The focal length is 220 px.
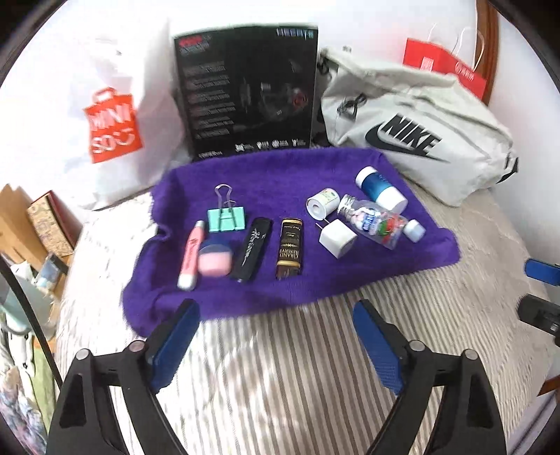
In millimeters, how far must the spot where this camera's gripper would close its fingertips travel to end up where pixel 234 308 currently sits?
68

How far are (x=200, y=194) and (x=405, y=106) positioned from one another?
35.2 centimetres

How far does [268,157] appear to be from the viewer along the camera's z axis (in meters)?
0.30

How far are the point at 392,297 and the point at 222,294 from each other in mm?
173

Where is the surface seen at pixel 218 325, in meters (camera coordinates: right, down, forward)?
(-0.056, 0.079, 0.189)

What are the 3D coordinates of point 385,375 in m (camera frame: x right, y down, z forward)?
(0.044, 0.054, 0.067)

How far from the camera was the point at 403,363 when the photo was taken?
6.1cm

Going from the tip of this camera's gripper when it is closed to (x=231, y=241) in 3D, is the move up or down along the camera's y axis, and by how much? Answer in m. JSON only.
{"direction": "up", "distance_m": 0.037}

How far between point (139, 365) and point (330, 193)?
0.804 ft

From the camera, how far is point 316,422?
0.436 feet

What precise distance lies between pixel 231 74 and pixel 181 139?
13.5cm

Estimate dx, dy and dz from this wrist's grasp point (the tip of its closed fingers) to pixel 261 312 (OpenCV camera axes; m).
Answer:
(-0.014, 0.030, 0.063)

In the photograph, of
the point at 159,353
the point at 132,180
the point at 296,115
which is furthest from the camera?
the point at 296,115

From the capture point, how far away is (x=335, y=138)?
13.63 inches

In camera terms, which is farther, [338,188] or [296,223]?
[338,188]

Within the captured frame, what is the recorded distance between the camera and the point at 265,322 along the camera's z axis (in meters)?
0.19

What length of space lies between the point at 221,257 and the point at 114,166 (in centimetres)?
22.0

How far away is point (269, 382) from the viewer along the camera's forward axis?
0.517 ft

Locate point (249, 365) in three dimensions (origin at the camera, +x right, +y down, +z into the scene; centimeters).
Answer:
(-2.4, 10.8, 16.6)

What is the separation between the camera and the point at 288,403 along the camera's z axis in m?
0.14

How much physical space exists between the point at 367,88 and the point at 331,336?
0.36m

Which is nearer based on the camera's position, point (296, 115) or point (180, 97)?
point (180, 97)

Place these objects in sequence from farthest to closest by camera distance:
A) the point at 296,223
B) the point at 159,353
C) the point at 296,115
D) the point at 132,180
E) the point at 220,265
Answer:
1. the point at 296,115
2. the point at 132,180
3. the point at 296,223
4. the point at 220,265
5. the point at 159,353

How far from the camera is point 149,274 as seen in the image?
17.6 centimetres

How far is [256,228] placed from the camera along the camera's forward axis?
0.24 m

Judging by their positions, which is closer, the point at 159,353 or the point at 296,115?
the point at 159,353

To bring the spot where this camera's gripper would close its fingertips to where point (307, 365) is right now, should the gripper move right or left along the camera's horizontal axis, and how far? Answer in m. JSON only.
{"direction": "right", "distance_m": 0.027}
